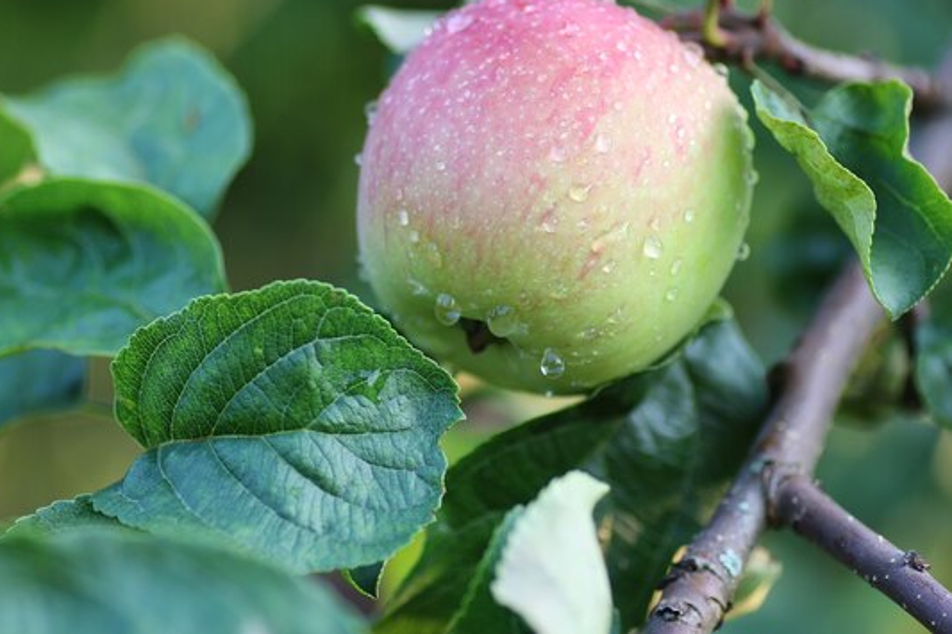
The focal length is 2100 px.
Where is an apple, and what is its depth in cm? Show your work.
Location: (551, 190)
Edge pixels: (447, 361), (654, 25)
Apparent span = √((654 - 447)² + (361 - 25)²) = 395 px
Physical span ≈ 6.7 cm
Distance = focal length × physical span / apparent span = 2100 × 6.7 / 395 = 35.6 cm
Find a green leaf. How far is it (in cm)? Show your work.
Location: (283, 427)
Edge pixels: (118, 402), (440, 452)
Apparent span = √((440 - 118)² + (452 - 402)²) = 326 px
Physical span ≈ 5.2 cm
Distance = focal length × physical span / apparent span = 2100 × 5.2 / 326 = 33.5 cm
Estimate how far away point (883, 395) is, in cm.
46.0
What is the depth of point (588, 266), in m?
0.35
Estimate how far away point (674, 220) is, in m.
0.35
